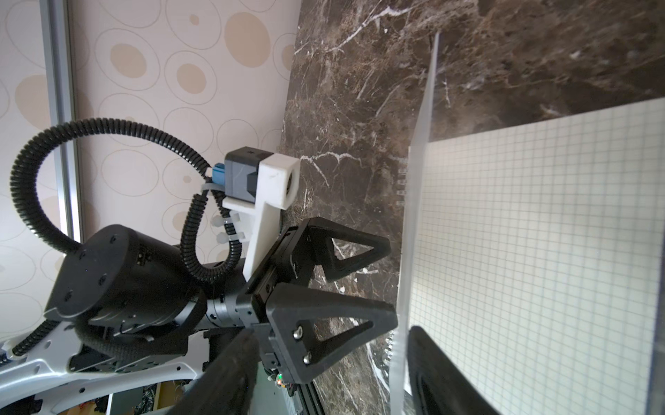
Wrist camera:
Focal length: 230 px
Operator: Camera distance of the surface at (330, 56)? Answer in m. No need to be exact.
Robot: The surface at (330, 56) lies at roughly 0.39 m from the camera.
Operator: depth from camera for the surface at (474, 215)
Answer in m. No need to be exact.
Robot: The estimated depth of the surface at (474, 215) from the camera is 0.17 m.
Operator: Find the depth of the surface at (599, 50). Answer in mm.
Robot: From the viewpoint of this photo, the surface at (599, 50) is 123 mm away.
